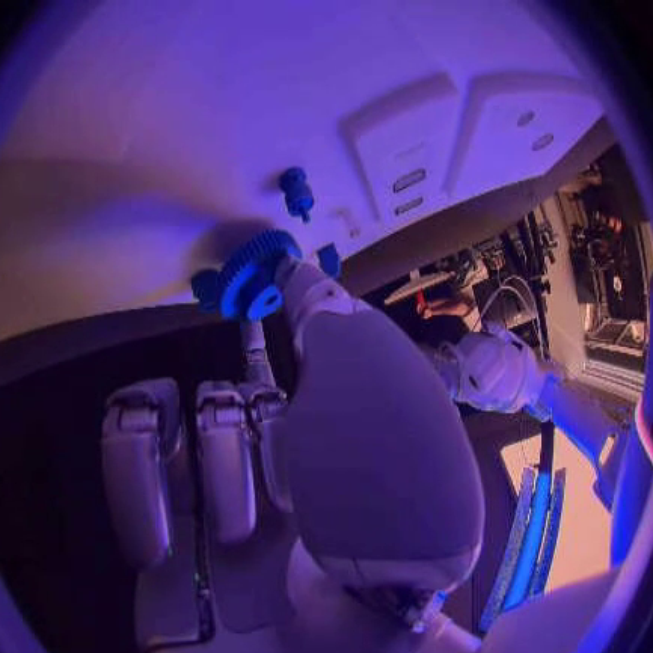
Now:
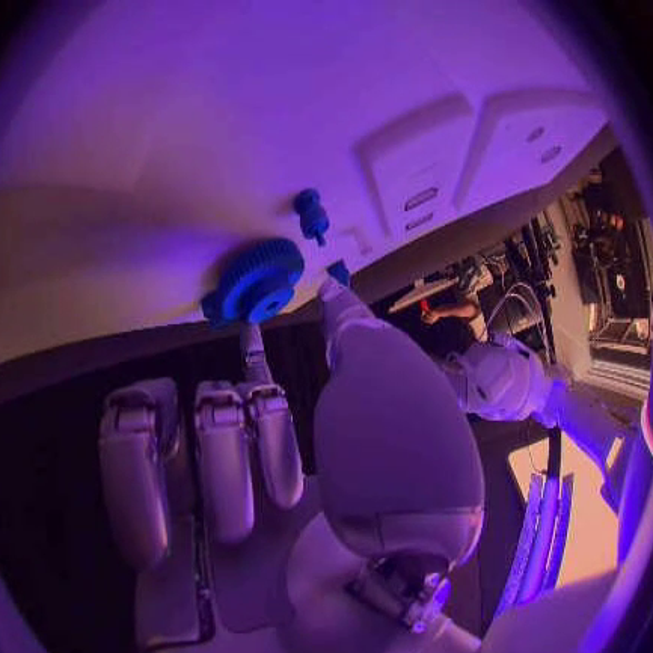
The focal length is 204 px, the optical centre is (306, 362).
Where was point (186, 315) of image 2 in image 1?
[176, 296]
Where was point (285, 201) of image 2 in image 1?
[271, 179]
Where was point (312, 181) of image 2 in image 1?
[297, 160]
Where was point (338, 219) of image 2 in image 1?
[326, 200]
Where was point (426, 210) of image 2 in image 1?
[415, 193]
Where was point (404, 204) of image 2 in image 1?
[393, 186]
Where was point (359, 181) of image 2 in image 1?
[345, 161]
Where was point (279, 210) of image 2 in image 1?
[265, 188]
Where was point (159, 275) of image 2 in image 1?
[148, 252]
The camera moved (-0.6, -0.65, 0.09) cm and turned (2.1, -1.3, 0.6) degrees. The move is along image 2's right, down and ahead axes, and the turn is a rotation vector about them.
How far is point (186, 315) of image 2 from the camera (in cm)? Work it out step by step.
Match in image 1: (176, 296)
Lens distortion: too large to triangulate
Depth by eye ≈ 14.9 cm
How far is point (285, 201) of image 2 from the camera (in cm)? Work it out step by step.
Match in image 1: (271, 179)
Lens distortion: too large to triangulate
Depth by eye ≈ 8.4 cm
